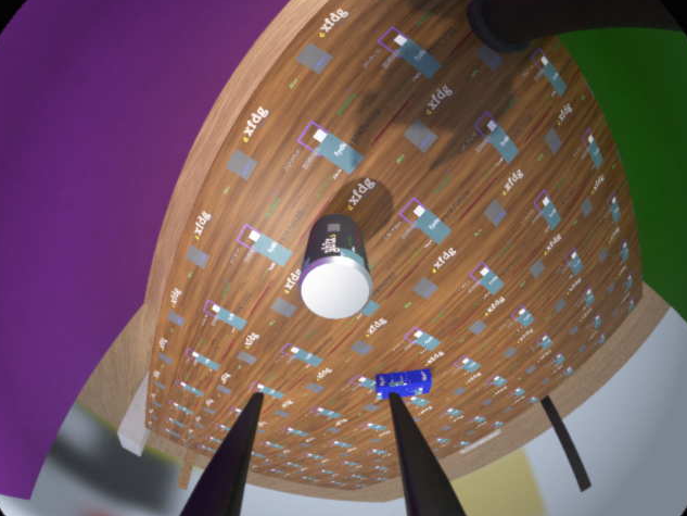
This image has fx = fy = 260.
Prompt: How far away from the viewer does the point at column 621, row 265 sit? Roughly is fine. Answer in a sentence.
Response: The distance from the camera to the point at column 621, row 265 is 36cm.

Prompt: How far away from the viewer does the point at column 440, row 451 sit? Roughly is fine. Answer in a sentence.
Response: The distance from the camera to the point at column 440, row 451 is 72cm.

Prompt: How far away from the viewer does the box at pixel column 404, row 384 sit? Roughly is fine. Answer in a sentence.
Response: The distance from the camera to the box at pixel column 404, row 384 is 43cm.

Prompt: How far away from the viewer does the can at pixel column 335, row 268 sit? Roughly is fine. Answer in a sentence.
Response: The distance from the camera to the can at pixel column 335, row 268 is 21cm.

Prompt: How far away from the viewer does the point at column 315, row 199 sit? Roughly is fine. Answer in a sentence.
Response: The distance from the camera to the point at column 315, row 199 is 30cm.

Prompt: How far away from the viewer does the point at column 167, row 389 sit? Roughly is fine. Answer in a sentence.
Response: The distance from the camera to the point at column 167, row 389 is 50cm.

